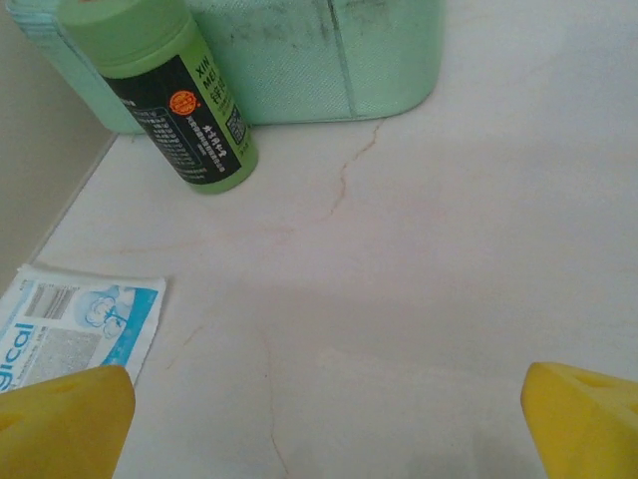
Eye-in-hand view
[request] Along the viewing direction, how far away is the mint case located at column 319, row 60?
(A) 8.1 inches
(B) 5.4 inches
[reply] A
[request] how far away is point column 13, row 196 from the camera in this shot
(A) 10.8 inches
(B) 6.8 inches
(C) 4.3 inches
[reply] A
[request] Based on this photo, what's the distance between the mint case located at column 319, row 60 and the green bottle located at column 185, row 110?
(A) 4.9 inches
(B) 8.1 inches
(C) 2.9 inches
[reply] C
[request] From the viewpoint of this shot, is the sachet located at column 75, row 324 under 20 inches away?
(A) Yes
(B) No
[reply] A
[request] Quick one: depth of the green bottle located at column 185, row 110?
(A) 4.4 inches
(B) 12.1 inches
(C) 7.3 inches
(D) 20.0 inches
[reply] C
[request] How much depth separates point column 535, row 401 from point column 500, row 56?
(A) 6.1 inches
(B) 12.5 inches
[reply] A
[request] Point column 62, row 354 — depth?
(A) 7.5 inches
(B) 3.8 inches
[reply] A
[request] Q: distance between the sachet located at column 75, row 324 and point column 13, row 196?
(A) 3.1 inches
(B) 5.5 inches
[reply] B
